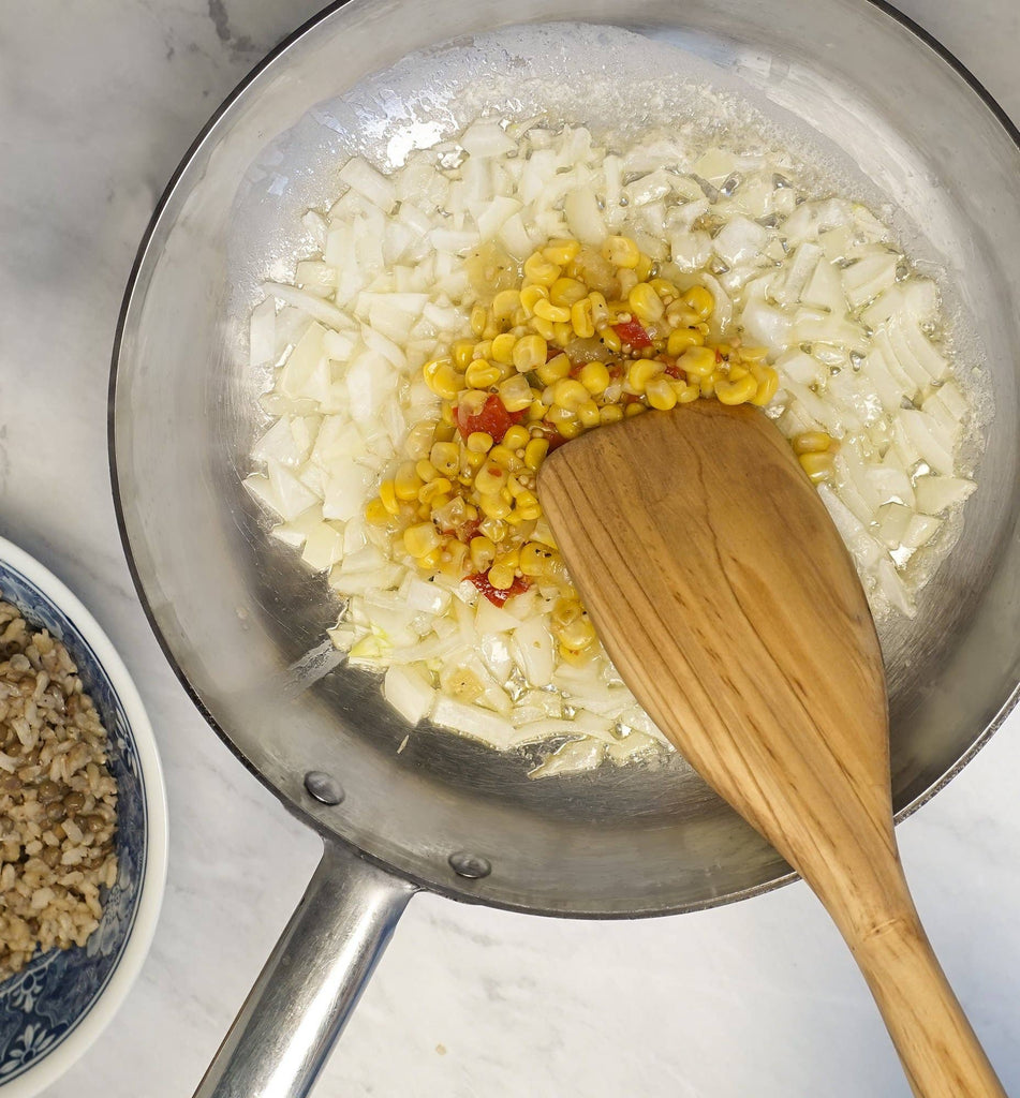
The image puts the diced red bell pepper located at (489, 418) at a depth of 41.5cm.
The distance from the camera to the point at (540, 582) comes out to 42.7cm.
The point at (230, 781) lies at roughly 46.4cm from the camera.
A straight line from the point at (812, 90) to the diced red bell pepper located at (489, 418) would be 14.6cm long.
The camera depth at the point at (812, 90) is 43.6cm.
The z-distance from the camera to the point at (48, 83) is 44.2cm.
